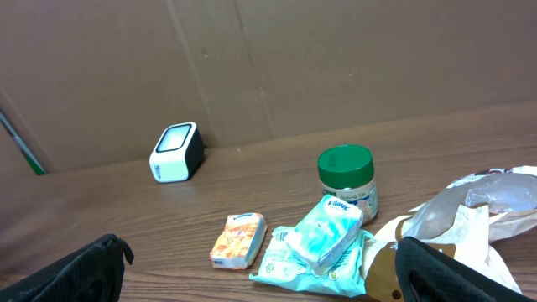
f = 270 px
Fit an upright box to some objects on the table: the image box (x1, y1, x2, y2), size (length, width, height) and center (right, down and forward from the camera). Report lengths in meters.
- orange and white packet: [210, 213, 268, 269]; [0.067, 0.053, 0.029]; [-0.035, 0.118, 0.346] m

